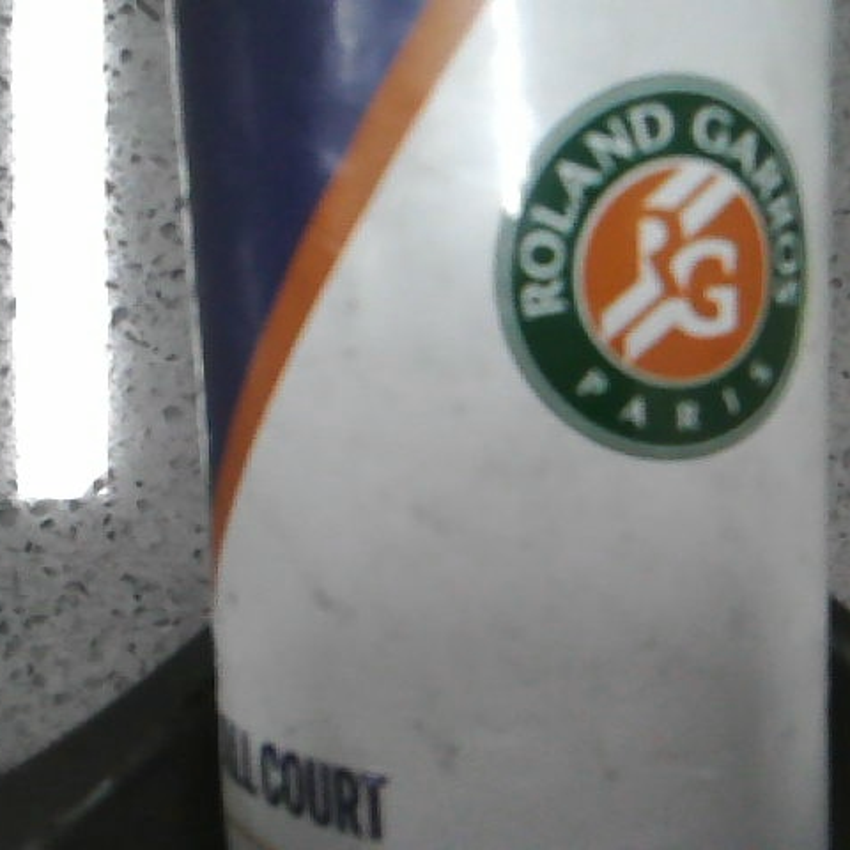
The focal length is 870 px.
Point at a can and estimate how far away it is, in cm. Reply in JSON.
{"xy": [509, 238], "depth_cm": 8.0}
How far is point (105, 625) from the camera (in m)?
0.136
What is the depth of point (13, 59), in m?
0.132
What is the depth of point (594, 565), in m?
0.084
